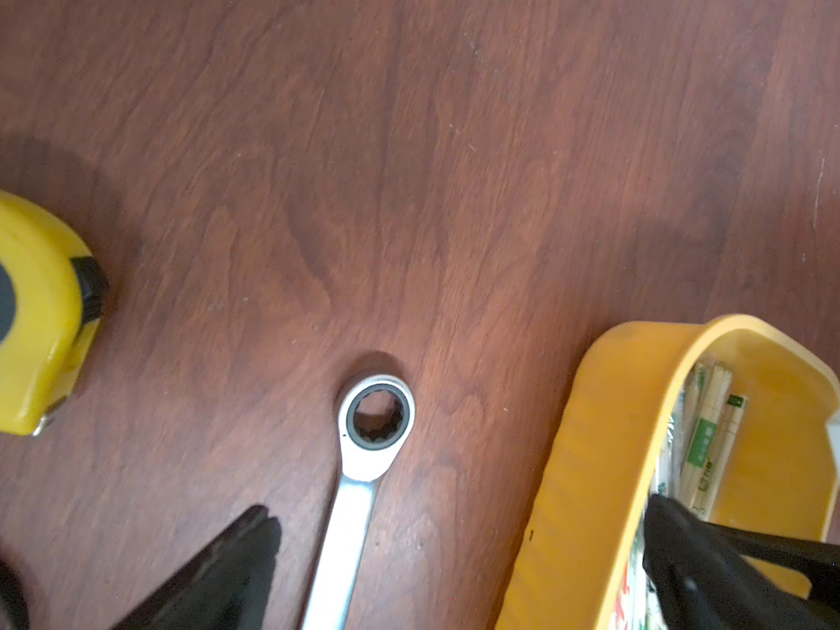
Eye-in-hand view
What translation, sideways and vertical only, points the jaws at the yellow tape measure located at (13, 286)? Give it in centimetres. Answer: 11 centimeters left; 4 centimeters up
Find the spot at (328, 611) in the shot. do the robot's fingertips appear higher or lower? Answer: higher
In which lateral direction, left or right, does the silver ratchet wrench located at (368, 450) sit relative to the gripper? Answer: left
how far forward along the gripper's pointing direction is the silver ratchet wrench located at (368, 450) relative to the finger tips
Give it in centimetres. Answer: ~5 centimeters
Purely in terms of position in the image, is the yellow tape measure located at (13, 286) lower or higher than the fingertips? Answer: higher
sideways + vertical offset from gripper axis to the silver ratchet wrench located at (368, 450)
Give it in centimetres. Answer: 4 centimeters left; 4 centimeters down
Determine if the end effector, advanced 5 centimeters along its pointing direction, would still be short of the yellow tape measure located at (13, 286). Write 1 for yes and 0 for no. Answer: 0
